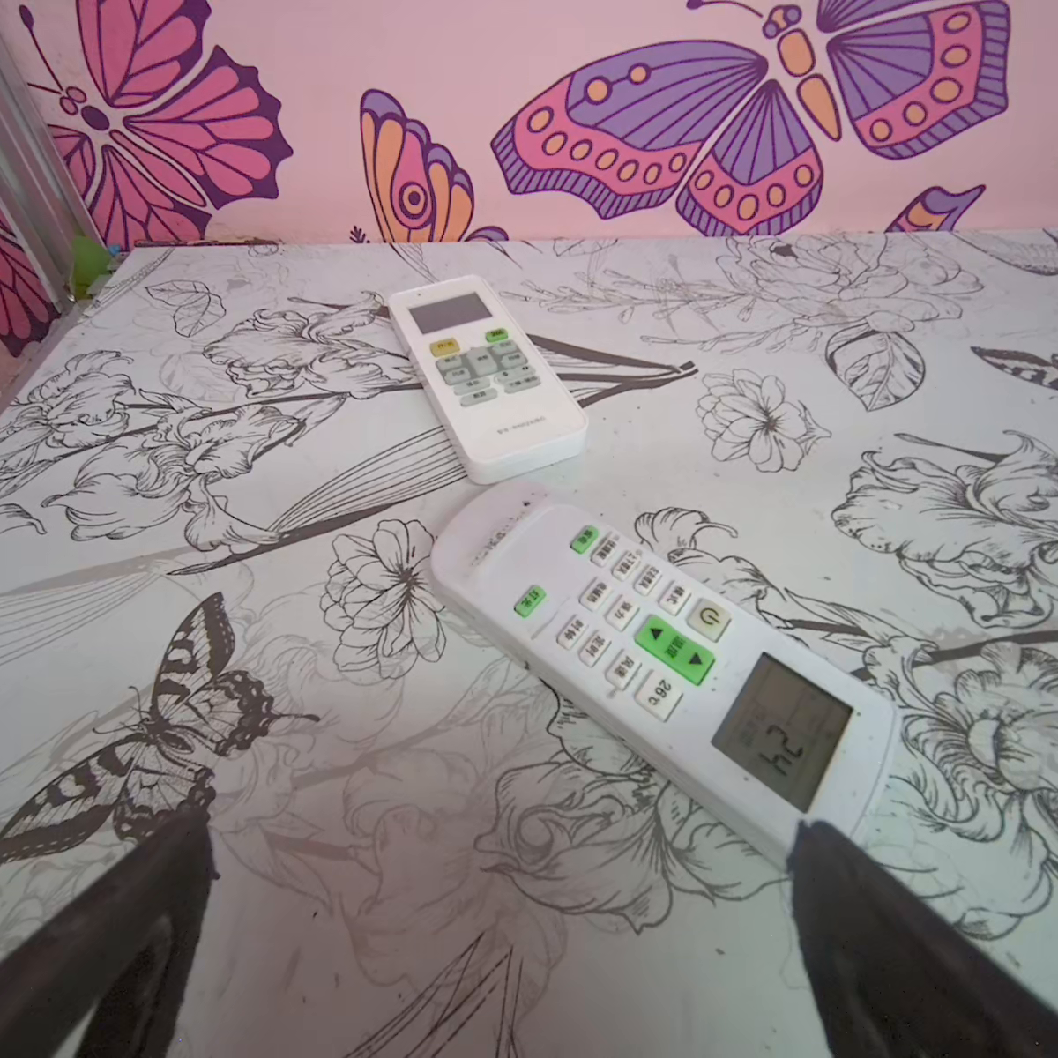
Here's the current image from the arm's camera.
The width of the white plastic remote control at (761,729) is 54 mm.
The depth of the white plastic remote control at (761,729) is 166 mm.
